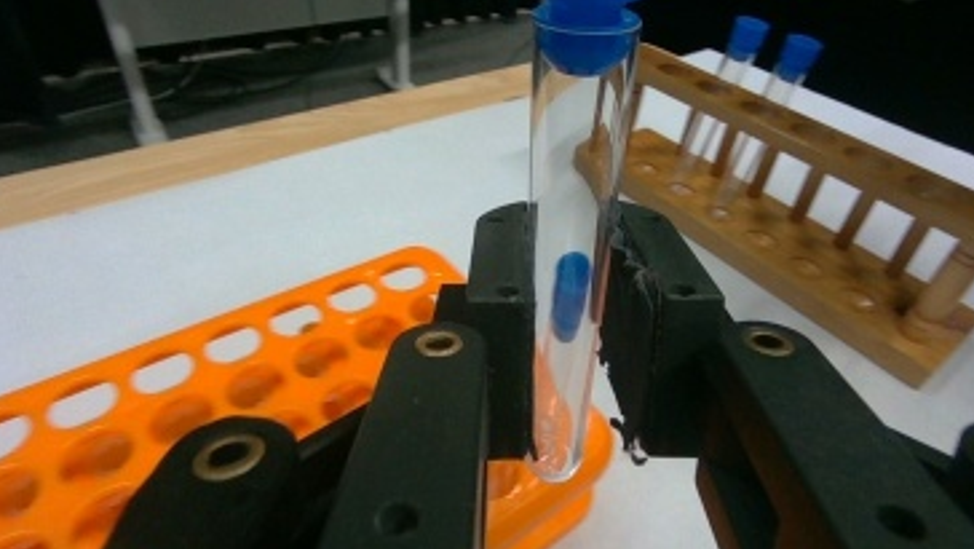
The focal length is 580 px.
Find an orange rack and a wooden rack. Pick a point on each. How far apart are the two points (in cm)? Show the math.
Orange rack: at (54, 448), depth ≈ 16.6 cm
Wooden rack: at (903, 317), depth ≈ 29.7 cm
Gap in the image plane ≈ 33.3 cm
Depth gap = 29.7 − 16.6 = 13.1 cm
Total distance = √(gap in the image plane² + depth gap²) = √(33.3² + 13.1²) = 35.8 cm
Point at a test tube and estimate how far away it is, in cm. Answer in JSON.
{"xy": [804, 46], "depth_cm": 28.5}
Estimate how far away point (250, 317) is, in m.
0.211
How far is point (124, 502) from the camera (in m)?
0.158
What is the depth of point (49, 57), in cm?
173.3
